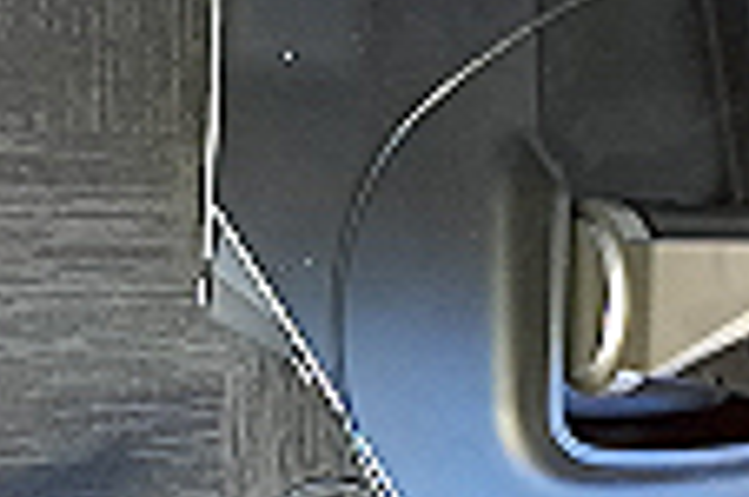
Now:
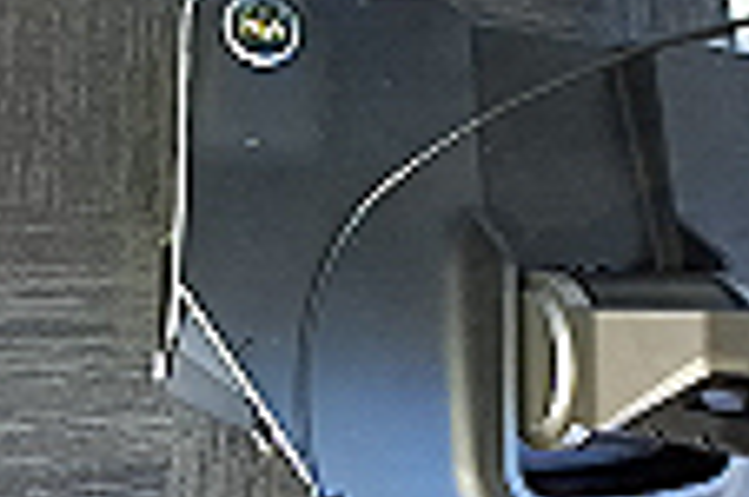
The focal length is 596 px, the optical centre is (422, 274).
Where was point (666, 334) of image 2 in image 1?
[735, 270]
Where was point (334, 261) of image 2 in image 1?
[373, 183]
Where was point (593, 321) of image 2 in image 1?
[651, 255]
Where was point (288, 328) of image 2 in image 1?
[323, 253]
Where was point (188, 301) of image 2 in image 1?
[221, 222]
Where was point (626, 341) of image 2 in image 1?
[688, 277]
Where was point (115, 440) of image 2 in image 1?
[172, 362]
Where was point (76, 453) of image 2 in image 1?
[135, 373]
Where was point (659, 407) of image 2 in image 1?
[720, 354]
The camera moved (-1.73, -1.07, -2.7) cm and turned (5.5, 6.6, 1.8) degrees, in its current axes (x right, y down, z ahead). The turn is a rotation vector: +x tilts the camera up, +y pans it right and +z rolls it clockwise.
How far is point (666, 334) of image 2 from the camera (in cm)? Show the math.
In image 1: (735, 270)
Lens distortion: small
Corrected for the turn = (735, 270) rotated by (-5.5, -6.6, -1.8) degrees = (653, 318)
Disparity in y = 318 - 334 = -16 px
Pixels from centre = 318 - 274 = 44 px
Depth = (focal length * move down - pixels from centre * move ahead) / disparity = (596 * (-1.07) - 44 * (-2.7)) / (-16) = (-637.72 - (-118.8)) / (-16) = -518.92 / (-16) = 32.4 cm
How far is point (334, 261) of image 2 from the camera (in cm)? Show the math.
In image 1: (373, 183)
Lens distortion: small
Corrected for the turn = (373, 183) rotated by (-5.5, -6.6, -1.8) degrees = (302, 243)
Disparity in x = 302 - 334 = -32 px
Pixels from centre = 302 - 422 = -120 px
Depth = (focal length * move right - pixels from centre * move ahead) / disparity = (596 * (-1.73) - (-120) * (-2.7)) / (-32) = (-1031.08 - 324) / (-32) = -1355.08 / (-32) = 42.3 cm
